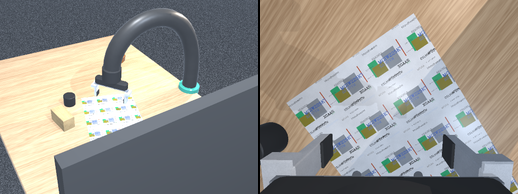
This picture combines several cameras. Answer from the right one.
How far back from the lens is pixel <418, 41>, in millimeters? 182 millimeters
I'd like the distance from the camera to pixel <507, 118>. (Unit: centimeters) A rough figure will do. 19 centimeters
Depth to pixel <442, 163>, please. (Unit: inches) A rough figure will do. 8 inches
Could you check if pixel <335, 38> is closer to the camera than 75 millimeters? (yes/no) No
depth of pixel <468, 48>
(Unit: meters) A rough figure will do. 0.18 meters
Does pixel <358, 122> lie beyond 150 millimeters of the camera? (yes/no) Yes
